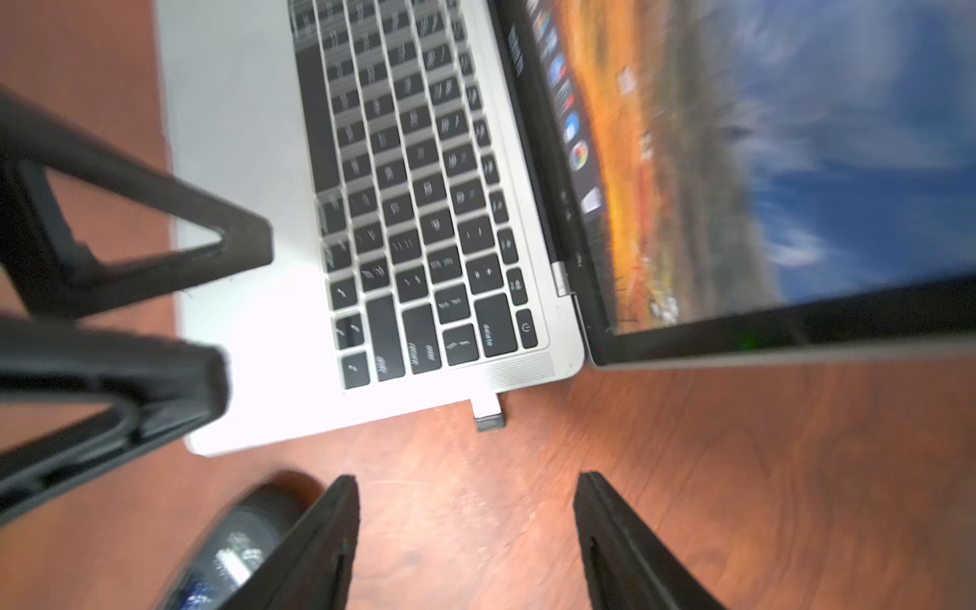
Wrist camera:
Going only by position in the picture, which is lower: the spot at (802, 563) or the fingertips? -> The spot at (802, 563)
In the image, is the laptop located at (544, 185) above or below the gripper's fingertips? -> Above
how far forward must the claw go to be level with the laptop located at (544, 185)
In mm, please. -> 111 millimetres
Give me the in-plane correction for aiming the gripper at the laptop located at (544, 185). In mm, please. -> Right: 32 millimetres, up: 60 millimetres
